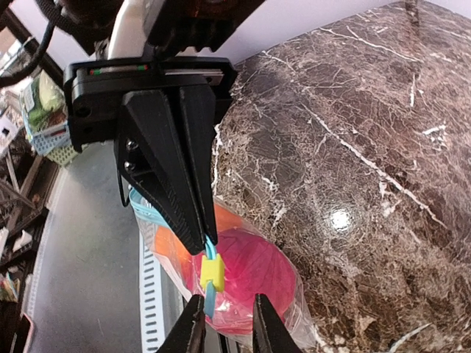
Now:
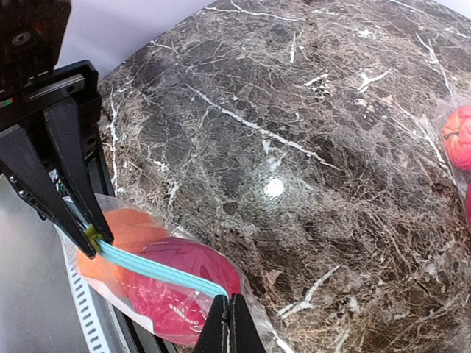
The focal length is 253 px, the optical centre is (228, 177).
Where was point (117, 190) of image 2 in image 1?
[216, 196]
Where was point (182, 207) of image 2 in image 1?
[287, 232]
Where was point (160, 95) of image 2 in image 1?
[273, 110]
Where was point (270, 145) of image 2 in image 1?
[386, 189]
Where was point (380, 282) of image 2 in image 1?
[459, 348]
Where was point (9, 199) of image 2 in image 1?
[86, 174]
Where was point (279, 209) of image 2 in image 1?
[386, 256]
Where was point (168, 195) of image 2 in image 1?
[274, 217]
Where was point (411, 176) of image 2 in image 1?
out of view
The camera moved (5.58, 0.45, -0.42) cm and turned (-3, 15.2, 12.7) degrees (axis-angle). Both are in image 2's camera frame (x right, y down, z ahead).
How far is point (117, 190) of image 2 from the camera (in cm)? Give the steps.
In image 1: (216, 196)
Lens distortion: too large to triangulate
Depth by eye ≈ 33.8 cm
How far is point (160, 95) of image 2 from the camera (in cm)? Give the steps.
In image 1: (273, 110)
Lens distortion: too large to triangulate
Depth by eye ≈ 40.5 cm
